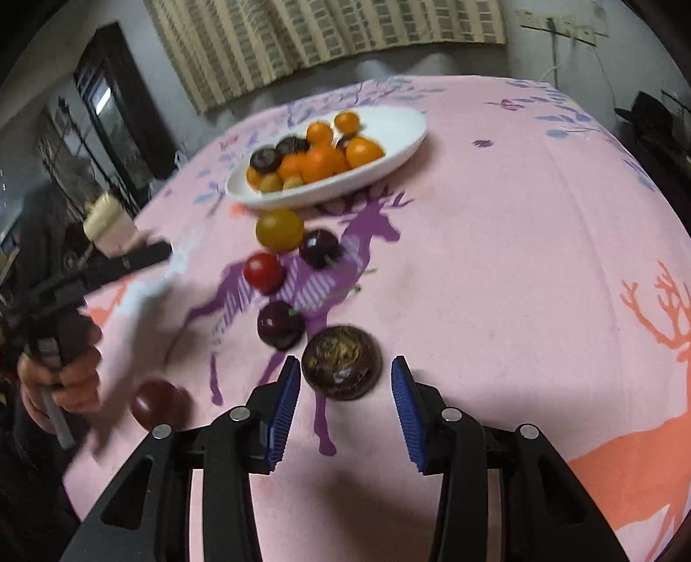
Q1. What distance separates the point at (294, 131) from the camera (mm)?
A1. That's 383 mm.

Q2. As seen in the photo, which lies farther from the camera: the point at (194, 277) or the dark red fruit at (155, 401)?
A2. The point at (194, 277) is the farther one.

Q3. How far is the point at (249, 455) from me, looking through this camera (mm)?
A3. Close to 60 mm.

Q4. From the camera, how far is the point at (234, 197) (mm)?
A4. It's about 254 mm away.

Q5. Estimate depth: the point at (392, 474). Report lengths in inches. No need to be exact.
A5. 4 in from the camera.

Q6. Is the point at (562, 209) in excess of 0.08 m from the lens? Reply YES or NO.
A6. YES

